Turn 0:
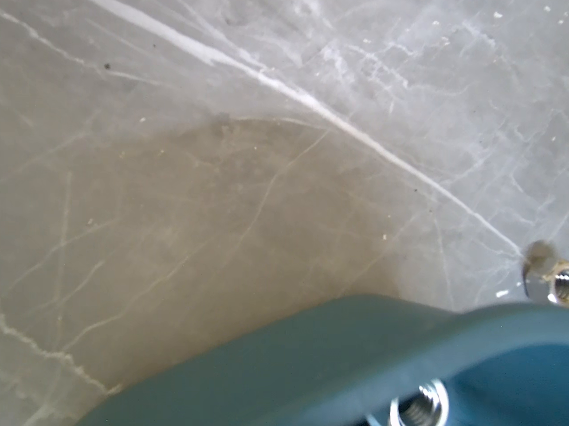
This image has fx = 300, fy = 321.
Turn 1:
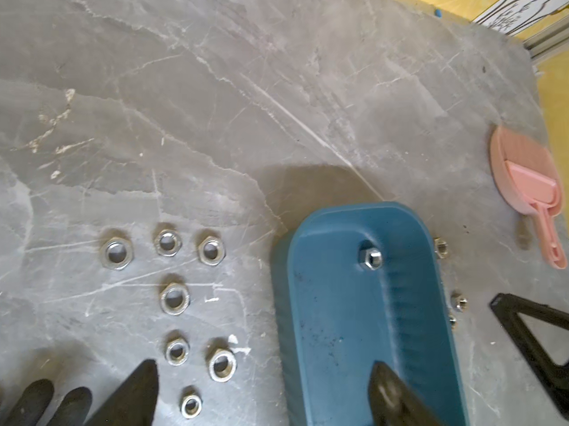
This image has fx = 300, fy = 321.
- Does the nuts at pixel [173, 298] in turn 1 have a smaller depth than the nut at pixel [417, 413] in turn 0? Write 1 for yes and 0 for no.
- 0
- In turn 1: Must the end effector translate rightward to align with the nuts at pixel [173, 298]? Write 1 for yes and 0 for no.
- 0
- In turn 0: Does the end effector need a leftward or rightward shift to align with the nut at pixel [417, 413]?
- right
